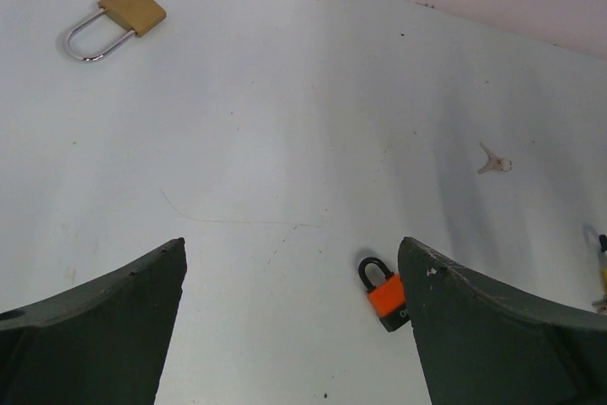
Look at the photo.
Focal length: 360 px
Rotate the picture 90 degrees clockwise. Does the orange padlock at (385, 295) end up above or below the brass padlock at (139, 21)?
Below.
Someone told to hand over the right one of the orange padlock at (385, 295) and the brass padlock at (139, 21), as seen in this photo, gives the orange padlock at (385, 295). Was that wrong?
No.
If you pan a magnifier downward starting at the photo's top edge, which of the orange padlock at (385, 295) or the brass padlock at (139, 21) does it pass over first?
The brass padlock.
